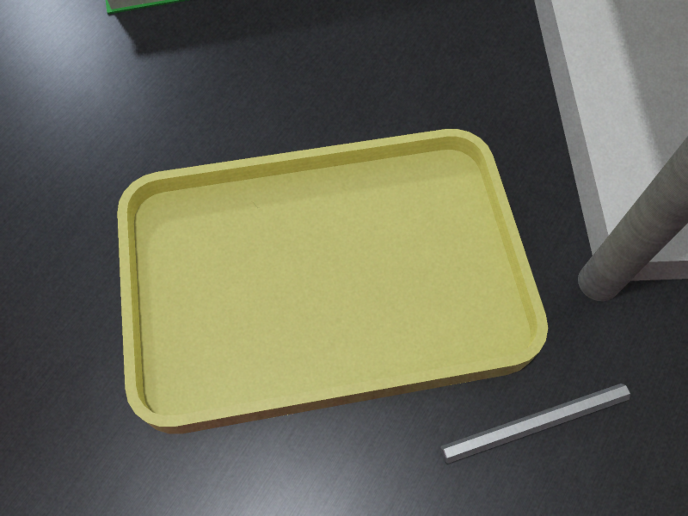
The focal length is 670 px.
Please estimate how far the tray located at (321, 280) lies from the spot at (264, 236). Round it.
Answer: 1 inch
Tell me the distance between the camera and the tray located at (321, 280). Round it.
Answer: 9 inches
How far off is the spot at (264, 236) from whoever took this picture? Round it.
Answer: 10 inches
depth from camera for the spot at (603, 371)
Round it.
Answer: 9 inches
